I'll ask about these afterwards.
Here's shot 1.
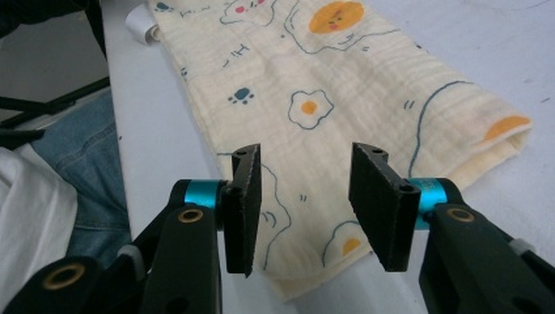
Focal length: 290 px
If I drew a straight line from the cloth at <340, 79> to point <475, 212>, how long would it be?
Approximately 12.9 cm.
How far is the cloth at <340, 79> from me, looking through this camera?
I'd say 17.9 cm.
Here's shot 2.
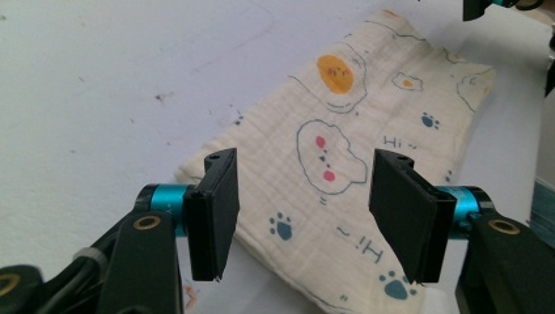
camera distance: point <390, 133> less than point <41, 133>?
No
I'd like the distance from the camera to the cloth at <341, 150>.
About 20.6 cm.
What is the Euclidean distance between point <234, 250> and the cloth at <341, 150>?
Around 10.3 cm, point to point.
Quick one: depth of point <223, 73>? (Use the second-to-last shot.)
About 21.4 cm from the camera.
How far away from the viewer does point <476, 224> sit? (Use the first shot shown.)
It's about 6.2 cm away.
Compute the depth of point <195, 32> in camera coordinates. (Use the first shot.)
Point <195, 32> sits about 25.6 cm away.
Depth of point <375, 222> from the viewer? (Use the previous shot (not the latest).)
Point <375, 222> sits about 8.1 cm away.
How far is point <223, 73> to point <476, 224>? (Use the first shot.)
They're about 19.0 cm apart.
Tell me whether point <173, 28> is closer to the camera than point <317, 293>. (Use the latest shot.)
No
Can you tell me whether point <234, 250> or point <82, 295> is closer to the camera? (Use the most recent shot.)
That's point <82, 295>.
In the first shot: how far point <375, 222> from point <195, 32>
Roughly 24.1 cm in a straight line.
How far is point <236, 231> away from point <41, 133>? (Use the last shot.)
It's about 13.9 cm.
